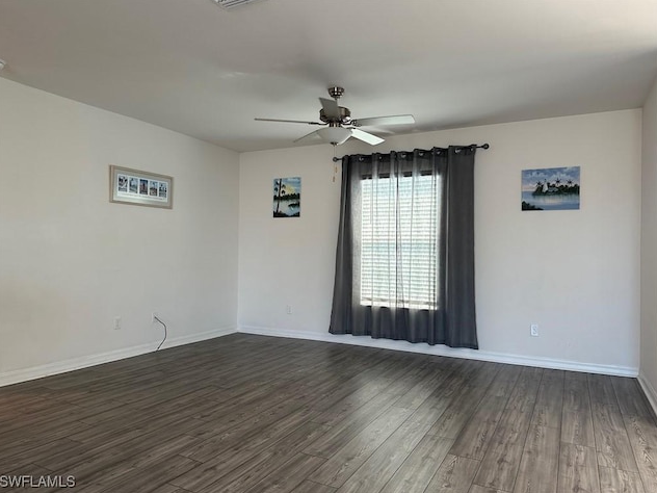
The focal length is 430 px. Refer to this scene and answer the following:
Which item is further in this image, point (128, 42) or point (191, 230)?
point (191, 230)

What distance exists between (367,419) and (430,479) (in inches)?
34.3

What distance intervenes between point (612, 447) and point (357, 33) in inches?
121

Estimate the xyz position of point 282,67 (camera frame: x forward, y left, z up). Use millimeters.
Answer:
(3334, 356, 1381)

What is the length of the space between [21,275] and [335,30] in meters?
3.37

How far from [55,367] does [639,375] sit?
5538mm

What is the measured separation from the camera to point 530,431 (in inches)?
116

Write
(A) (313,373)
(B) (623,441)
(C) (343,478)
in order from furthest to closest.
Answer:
1. (A) (313,373)
2. (B) (623,441)
3. (C) (343,478)

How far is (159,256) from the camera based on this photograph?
17.0 ft

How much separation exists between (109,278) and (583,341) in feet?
16.4

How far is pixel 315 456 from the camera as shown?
2.54 m

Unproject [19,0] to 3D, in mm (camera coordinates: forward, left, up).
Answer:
(2490, 1779, 1414)

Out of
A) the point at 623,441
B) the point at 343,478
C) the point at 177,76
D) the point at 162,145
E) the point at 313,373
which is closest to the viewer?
the point at 343,478

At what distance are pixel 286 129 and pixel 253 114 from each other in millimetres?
609

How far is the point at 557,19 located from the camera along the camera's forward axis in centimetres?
261

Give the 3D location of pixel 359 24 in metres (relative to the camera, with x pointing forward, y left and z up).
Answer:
(2.69, -0.19, 1.38)

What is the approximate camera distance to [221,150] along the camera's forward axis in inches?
240

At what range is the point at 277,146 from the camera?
5.99 m

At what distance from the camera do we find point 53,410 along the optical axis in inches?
125

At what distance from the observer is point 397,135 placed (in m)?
5.35

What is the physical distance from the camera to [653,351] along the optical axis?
3531 mm

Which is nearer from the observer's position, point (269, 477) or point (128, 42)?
point (269, 477)

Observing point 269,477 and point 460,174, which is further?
point 460,174
